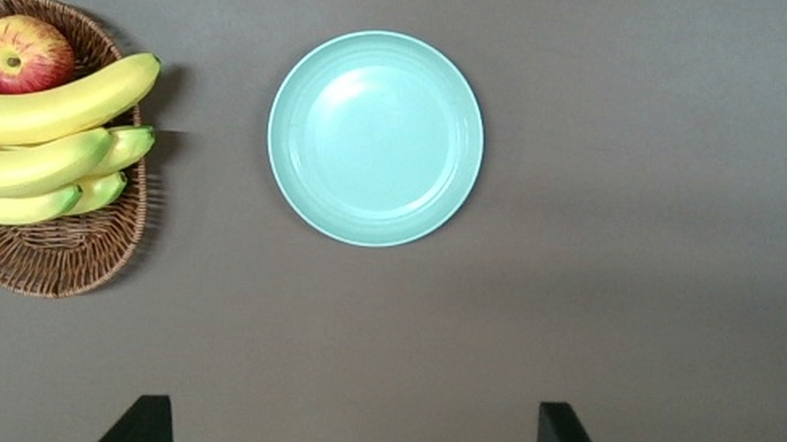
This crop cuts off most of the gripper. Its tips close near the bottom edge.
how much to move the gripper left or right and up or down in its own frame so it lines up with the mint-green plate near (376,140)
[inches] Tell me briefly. Move 0.3 inches to the left and 3.2 inches up.
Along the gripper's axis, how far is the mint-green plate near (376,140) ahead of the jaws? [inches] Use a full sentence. Along where the gripper points, the separation between its tips and the mint-green plate is 17.3 inches.
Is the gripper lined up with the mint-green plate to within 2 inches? Nope.
